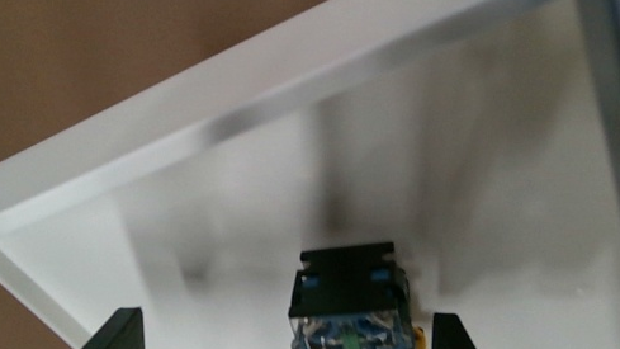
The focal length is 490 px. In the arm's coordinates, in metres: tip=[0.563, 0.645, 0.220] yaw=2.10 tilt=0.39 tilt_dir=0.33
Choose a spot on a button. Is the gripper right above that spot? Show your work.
Button: at (349, 324)
Going straight down, the gripper lands at: (291, 321)
Gap right in the picture: about 0.020 m
Gap up in the picture: about 0.014 m
Picture right, in the arm's axes = (cos(yaw), sin(yaw)) = (cos(2.10), sin(2.10)) = (-0.505, 0.863)
Picture up, in the arm's axes = (-sin(yaw), cos(yaw)) = (-0.863, -0.505)
Move = gap right * picture right + gap up * picture up = 0.020 * (-0.505, 0.863) + 0.014 * (-0.863, -0.505) = (-0.022, 0.010) m
Target = tip + move = (0.563, 0.645) + (-0.022, 0.010) = (0.541, 0.655) m
Length of the move = sqrt((-0.022)^2 + 0.010^2) = 0.024 m
Lined up (within 0.02 m)? 0.024 >= 0.02, so no
